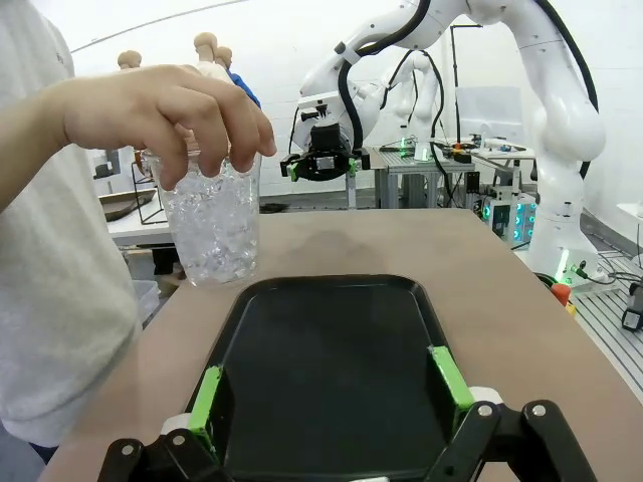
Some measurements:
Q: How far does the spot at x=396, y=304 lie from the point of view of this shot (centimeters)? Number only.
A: 48.9
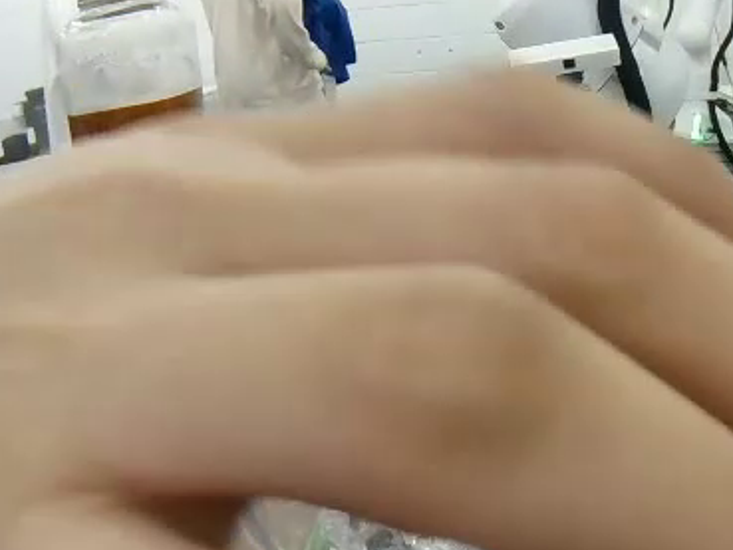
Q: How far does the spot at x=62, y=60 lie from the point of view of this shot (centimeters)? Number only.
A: 70.2
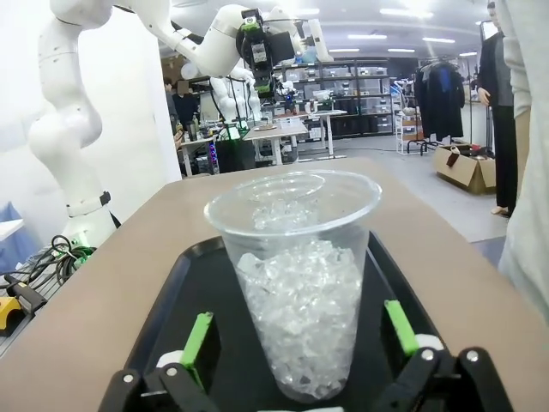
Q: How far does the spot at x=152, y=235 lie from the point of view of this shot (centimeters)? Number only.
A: 55.0
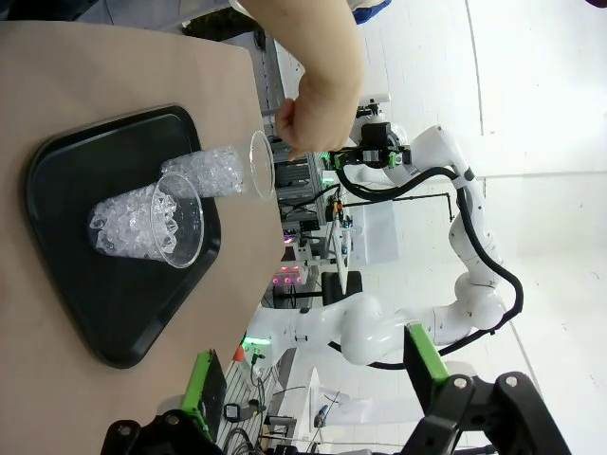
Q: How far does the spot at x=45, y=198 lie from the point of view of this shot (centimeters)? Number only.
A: 24.9
